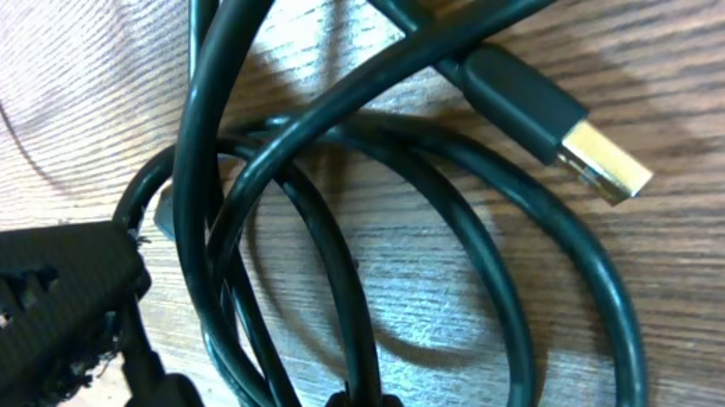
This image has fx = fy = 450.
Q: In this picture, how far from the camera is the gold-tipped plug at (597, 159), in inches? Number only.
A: 2.6
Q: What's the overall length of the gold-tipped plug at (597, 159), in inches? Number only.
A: 0.5
